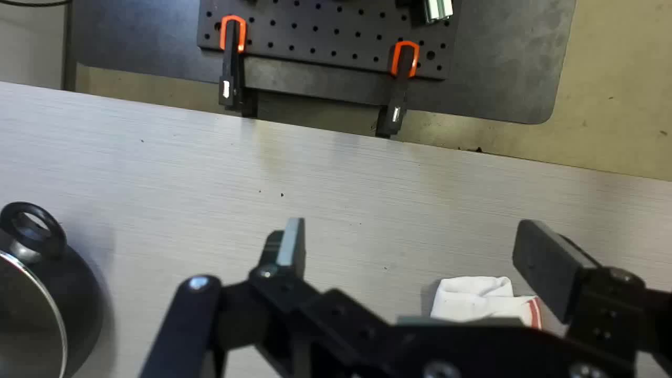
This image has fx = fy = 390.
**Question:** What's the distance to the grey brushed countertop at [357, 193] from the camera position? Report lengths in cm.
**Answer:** approximately 53.5 centimeters

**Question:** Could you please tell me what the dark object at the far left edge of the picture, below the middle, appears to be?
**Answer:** A dark pot or its lid

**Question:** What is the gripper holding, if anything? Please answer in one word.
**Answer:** Nothing

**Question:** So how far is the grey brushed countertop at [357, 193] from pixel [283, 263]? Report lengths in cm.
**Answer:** approximately 41.5 centimeters

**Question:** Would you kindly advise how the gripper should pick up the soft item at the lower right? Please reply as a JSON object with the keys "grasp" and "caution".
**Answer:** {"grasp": "Pinch a raised fold of the cloth between the fingers and lift it straight up", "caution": "Avoid pressing the fingertips hard against the table surface"}

